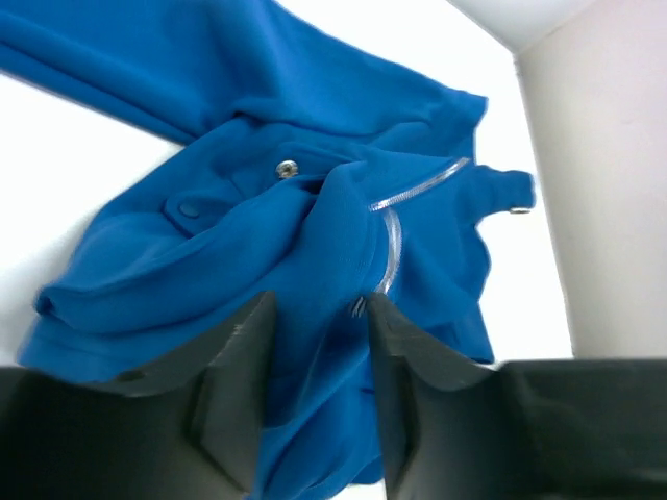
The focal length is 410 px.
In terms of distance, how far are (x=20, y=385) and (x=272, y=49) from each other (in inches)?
14.11

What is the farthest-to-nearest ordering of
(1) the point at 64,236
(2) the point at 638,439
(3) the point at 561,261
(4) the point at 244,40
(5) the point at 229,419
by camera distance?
(3) the point at 561,261
(4) the point at 244,40
(1) the point at 64,236
(5) the point at 229,419
(2) the point at 638,439

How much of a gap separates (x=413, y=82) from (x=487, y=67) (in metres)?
0.341

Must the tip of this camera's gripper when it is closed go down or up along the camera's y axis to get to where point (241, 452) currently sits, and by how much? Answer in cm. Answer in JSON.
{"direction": "down", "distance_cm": 3.2}

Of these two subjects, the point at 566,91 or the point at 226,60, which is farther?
the point at 566,91

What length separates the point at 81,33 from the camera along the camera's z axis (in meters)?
0.302

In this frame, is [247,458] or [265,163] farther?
[265,163]

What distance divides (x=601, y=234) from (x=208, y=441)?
85.7 cm

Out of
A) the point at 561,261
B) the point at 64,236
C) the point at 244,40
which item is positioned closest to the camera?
the point at 64,236

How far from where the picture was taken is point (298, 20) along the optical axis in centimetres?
41.3

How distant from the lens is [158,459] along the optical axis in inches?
2.42

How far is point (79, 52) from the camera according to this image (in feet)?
0.980

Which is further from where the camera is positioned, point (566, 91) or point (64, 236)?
point (566, 91)

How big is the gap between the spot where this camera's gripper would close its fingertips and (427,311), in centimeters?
25.2

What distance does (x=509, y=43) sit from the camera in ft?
2.814

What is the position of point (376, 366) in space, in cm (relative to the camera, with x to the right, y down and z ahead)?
(1.4, 3.3, 12.2)

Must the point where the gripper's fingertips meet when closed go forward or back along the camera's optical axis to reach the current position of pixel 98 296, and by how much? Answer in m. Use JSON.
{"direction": "forward", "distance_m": 0.034}

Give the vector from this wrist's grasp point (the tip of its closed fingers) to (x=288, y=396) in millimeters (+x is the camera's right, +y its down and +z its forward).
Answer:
(-8, 31, -15)

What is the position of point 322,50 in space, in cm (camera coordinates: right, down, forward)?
(-0.8, -21.1, 42.3)

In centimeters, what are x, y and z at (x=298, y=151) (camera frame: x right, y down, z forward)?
(-2.5, -8.2, 32.9)

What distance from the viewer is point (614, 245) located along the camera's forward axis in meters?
0.732

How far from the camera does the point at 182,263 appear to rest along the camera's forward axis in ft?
0.586

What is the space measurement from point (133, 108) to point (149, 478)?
0.316 metres

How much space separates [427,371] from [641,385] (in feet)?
0.143

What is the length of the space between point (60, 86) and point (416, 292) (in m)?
0.323

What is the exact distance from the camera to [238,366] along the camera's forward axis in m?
0.097

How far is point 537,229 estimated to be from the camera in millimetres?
701
